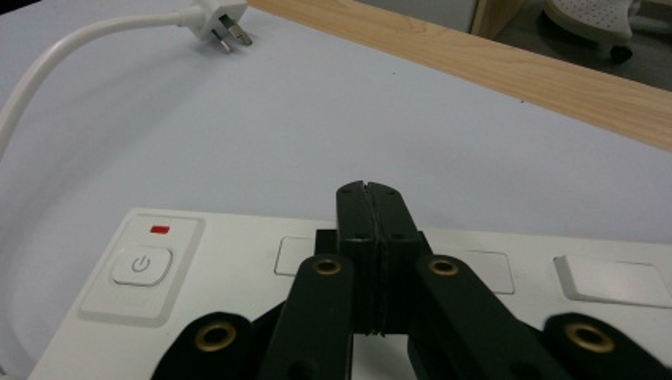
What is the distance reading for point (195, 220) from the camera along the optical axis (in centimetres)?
12.2

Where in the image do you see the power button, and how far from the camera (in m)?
(141, 265), 0.112 m

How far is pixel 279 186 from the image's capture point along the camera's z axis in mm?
164

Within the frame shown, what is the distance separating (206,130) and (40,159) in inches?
3.52

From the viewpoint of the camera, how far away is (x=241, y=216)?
0.12 meters

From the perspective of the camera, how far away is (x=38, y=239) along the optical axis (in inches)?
5.96

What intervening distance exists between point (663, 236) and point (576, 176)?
39 mm

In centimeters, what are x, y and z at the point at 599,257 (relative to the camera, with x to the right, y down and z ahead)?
(8.3, 2.1, 10.7)

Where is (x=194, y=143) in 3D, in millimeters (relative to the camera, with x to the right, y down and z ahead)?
(-77, -25, 187)

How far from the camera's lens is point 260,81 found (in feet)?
0.72

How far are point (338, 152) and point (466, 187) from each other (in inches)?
2.53

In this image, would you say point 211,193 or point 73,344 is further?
point 211,193

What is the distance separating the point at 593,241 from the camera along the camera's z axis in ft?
0.36

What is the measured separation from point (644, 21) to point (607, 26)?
315mm

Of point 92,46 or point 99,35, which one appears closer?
point 99,35

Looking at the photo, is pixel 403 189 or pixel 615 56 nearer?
pixel 403 189

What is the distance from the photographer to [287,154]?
7.01 inches

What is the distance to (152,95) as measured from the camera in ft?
0.71
